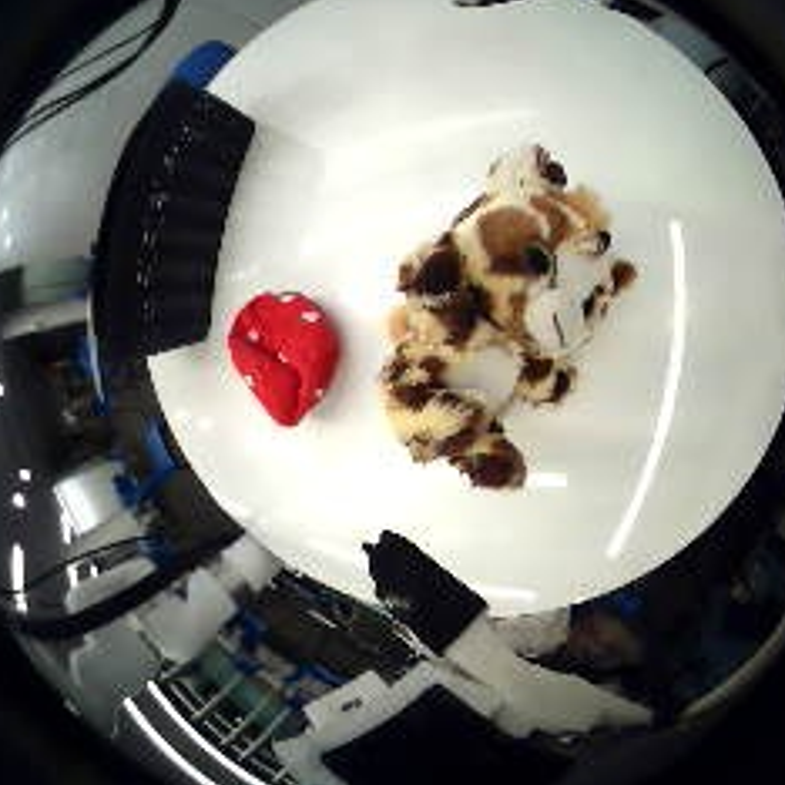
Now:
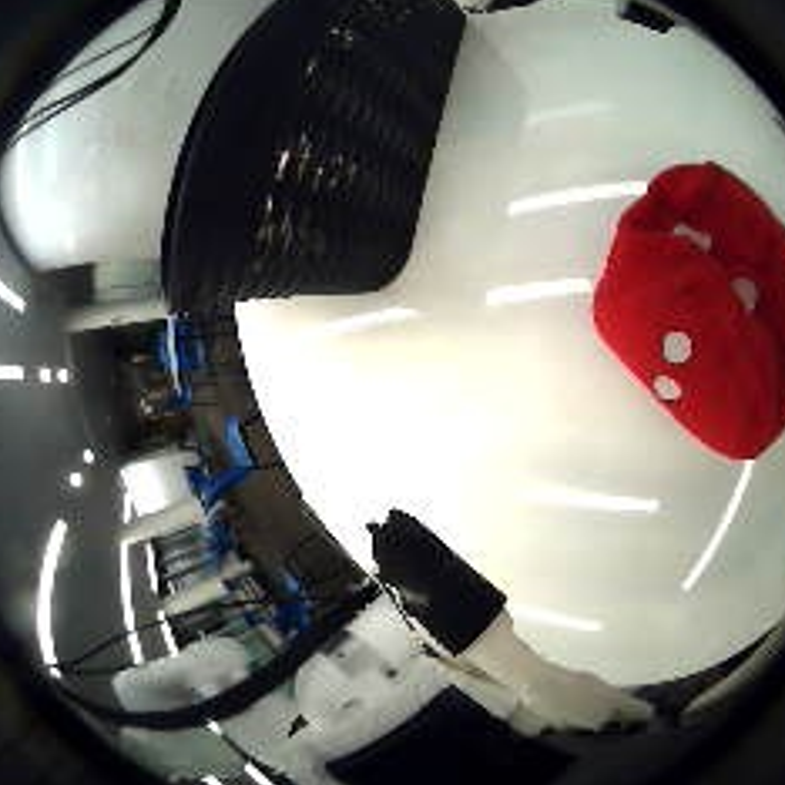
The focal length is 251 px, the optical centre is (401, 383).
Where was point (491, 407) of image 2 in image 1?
[241, 401]
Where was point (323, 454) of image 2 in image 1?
[195, 434]
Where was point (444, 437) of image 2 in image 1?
[231, 417]
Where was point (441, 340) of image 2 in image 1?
[223, 368]
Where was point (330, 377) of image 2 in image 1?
[190, 386]
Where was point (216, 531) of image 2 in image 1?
[152, 543]
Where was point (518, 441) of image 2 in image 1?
[251, 417]
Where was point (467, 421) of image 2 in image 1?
[236, 408]
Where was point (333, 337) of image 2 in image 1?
[189, 363]
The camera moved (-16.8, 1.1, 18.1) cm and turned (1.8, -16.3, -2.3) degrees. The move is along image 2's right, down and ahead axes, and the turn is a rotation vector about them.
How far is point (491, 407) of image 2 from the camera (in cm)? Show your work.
Match in image 1: (241, 401)
Lens distortion: too large to triangulate
Estimated depth ~ 14.6 cm
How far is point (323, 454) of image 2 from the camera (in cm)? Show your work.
Match in image 1: (195, 434)
Lens distortion: too large to triangulate
Estimated depth ~ 27.2 cm
